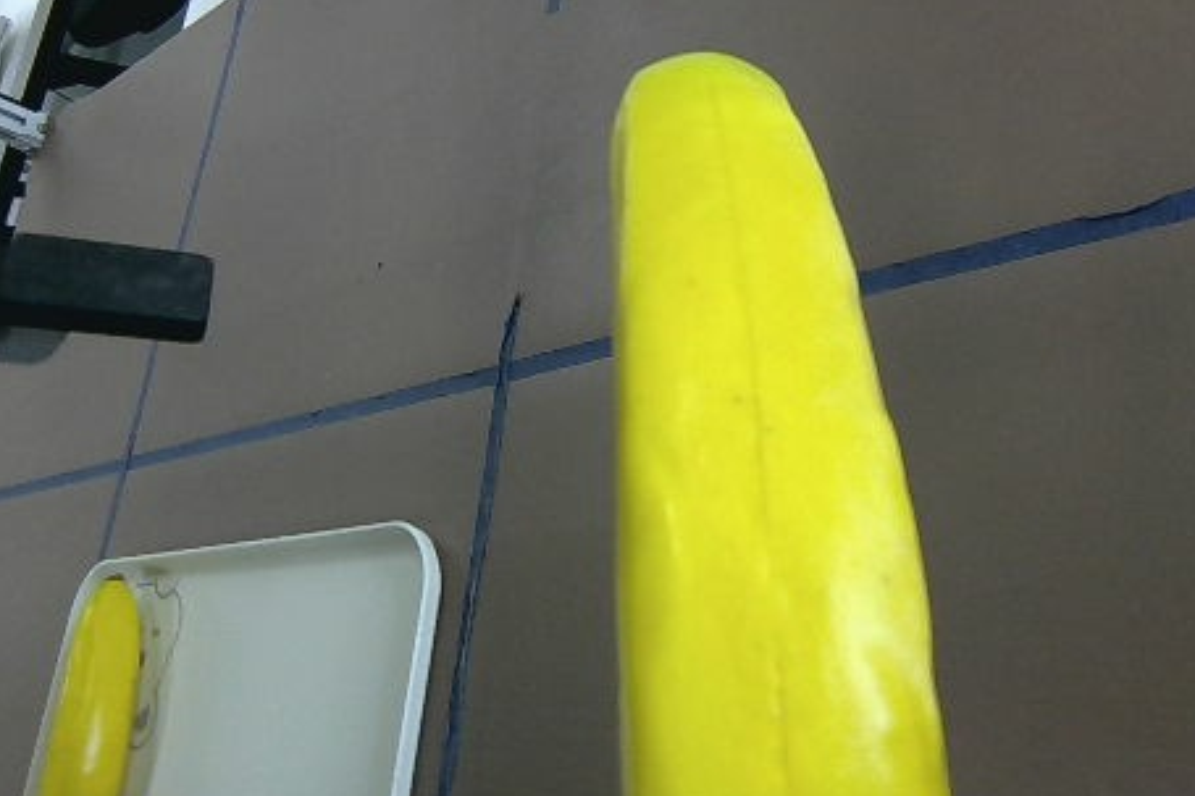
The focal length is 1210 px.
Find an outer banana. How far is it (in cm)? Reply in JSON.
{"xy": [786, 765], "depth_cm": 9.9}
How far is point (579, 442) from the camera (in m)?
0.527
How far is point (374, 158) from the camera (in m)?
0.743
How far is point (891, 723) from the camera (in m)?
0.102
